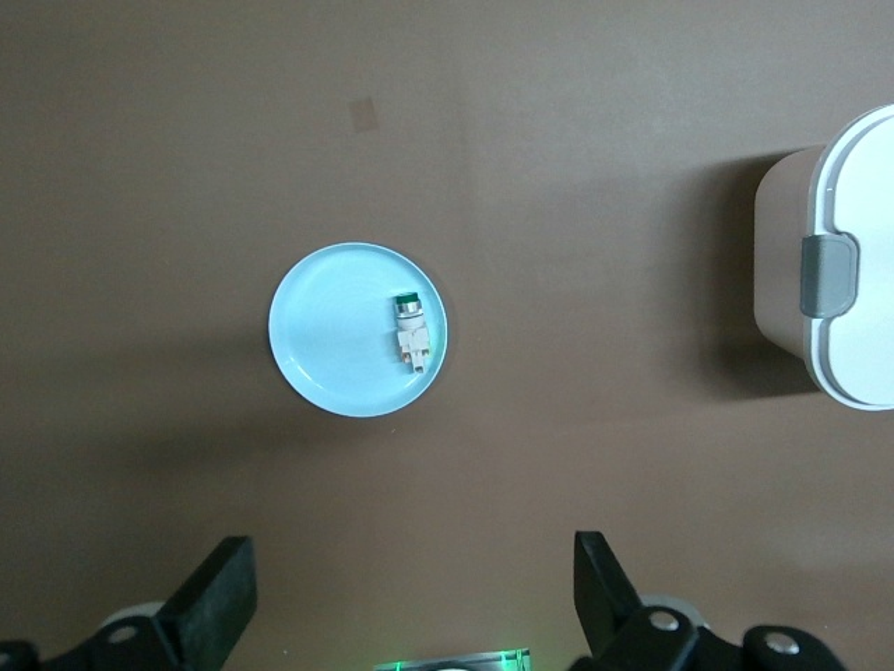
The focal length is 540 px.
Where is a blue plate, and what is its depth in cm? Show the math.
Pixel: (327, 348)
Edge pixels: (268, 329), (447, 329)
Apparent size = 447 - 268 = 179 px
True size ≈ 18.6 cm
Depth = focal length × true size / apparent size = 540 × 18.6 / 179 = 56.1 cm
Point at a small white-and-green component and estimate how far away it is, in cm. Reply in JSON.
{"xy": [409, 330], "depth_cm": 54.1}
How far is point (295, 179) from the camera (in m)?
0.540
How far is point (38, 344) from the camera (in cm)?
57.7
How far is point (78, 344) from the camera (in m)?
0.578
